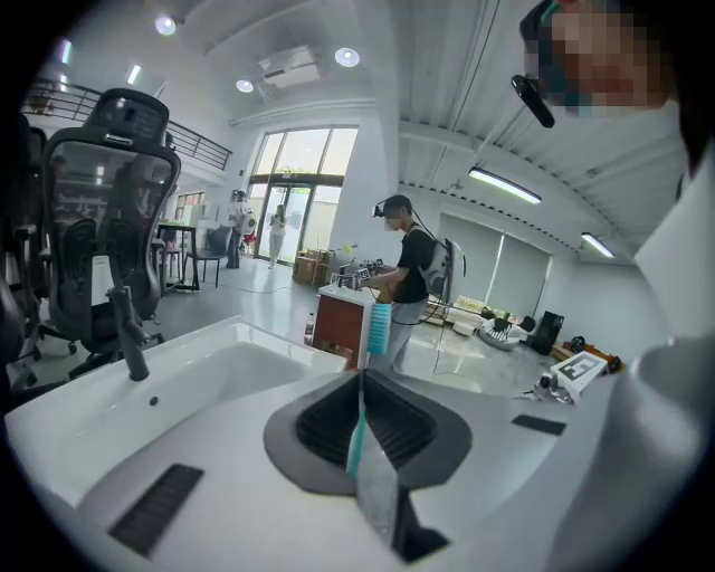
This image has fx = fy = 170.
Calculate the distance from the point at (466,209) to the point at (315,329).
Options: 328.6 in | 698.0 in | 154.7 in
154.7 in
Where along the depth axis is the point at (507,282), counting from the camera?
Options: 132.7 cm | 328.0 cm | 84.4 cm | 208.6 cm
328.0 cm
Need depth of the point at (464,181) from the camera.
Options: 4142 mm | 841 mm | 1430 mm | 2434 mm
2434 mm
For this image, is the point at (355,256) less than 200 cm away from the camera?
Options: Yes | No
No
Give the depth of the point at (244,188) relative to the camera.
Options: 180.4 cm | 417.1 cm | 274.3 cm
417.1 cm
